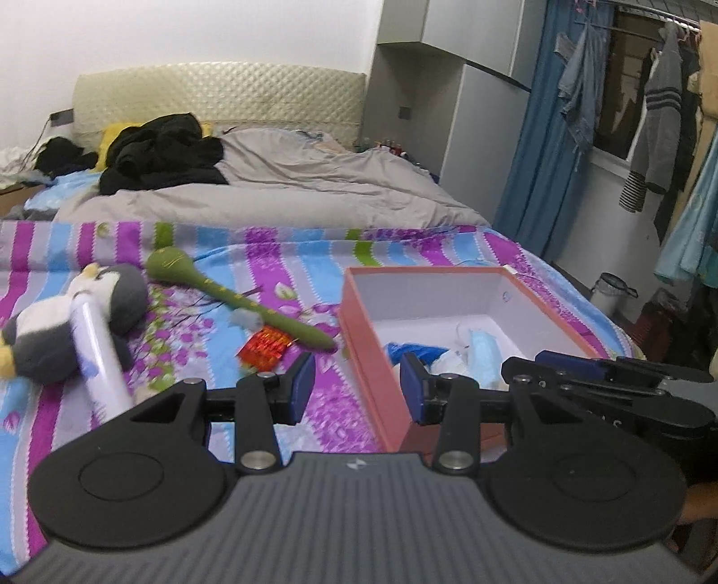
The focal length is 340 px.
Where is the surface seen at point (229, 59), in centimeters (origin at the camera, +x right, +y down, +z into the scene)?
(-76.6, -133.3, 157.2)

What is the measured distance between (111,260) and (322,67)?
1.851m

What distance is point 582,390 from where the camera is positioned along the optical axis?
5.48 inches

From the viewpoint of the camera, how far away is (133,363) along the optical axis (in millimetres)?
435

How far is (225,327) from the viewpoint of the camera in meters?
0.555

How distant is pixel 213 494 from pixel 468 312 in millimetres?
688

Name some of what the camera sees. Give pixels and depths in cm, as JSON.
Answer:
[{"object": "orange box", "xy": [374, 375], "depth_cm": 41.7}]

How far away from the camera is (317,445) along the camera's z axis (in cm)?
38.9

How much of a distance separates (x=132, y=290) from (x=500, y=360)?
63.1 centimetres

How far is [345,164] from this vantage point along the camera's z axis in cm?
121.7

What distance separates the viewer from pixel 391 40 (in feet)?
5.540

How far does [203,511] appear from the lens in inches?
1.62

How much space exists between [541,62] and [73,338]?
2901 mm

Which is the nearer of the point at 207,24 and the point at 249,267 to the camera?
the point at 249,267

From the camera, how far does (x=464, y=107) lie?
6.084ft

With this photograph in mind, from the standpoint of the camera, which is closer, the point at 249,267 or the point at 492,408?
the point at 492,408

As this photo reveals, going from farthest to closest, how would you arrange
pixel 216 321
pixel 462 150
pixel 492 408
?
pixel 462 150, pixel 216 321, pixel 492 408

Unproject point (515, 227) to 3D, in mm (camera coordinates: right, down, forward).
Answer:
(1266, -443, 2454)
